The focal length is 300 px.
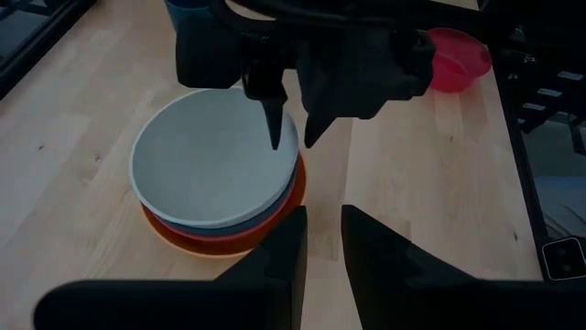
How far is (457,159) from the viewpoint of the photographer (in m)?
0.43

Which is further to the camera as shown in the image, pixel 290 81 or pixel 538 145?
pixel 538 145

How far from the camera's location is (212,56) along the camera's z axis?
0.621ft

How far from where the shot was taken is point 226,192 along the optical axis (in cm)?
30.1

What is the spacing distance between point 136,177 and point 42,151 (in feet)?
0.72

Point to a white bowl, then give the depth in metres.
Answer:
(212,157), 0.309 metres

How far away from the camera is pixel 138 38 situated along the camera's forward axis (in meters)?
0.50

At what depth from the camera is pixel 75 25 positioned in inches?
19.61

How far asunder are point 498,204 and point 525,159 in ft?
0.34

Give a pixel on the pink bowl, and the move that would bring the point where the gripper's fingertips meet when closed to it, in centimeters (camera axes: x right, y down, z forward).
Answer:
(454,56), offset (28.2, -22.4, 43.1)

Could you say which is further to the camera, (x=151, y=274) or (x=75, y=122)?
(x=75, y=122)

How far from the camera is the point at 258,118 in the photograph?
0.31m

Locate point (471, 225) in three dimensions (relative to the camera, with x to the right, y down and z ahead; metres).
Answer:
(0.227, 0.075, 0.380)

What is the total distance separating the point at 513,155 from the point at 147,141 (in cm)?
50.2

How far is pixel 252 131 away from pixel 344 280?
0.19 meters

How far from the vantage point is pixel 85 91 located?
427 mm

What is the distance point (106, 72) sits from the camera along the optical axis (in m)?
0.45

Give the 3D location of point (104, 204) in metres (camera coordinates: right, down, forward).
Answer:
(-0.223, 0.043, 0.345)

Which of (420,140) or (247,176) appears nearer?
(247,176)
